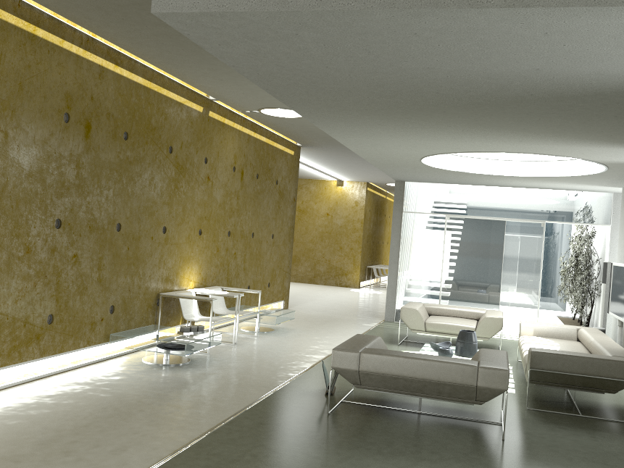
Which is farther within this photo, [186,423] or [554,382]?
[554,382]

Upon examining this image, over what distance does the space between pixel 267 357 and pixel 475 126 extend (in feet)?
12.2

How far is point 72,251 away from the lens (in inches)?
250

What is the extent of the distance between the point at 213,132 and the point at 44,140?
3509 mm

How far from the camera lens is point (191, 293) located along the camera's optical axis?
8454mm

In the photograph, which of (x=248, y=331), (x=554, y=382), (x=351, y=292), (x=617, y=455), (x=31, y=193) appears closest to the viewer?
(x=617, y=455)

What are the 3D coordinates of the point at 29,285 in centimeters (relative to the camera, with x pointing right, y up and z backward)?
(-251, -46, -581)

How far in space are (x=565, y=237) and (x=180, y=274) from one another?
479 inches

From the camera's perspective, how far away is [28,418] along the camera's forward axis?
4.87 meters

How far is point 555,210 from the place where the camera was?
37.6 feet

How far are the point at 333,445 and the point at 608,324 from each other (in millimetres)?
8217

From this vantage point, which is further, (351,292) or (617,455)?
(351,292)

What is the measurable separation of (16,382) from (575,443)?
15.8 feet

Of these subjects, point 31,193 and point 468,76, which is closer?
point 468,76

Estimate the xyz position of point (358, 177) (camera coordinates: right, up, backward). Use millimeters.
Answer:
(1353, 1635, -18677)

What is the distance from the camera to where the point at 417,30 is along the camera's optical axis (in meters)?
3.54

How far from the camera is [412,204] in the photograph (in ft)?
40.0

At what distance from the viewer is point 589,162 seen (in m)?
8.99

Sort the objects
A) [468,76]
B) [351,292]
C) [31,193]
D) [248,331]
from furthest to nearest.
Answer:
1. [351,292]
2. [248,331]
3. [31,193]
4. [468,76]

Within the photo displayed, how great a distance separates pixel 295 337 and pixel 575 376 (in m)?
4.43

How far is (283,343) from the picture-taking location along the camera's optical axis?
8.97 metres

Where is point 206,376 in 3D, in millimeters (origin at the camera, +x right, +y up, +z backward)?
(-1083, -1460, -6630)

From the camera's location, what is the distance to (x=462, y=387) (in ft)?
17.2
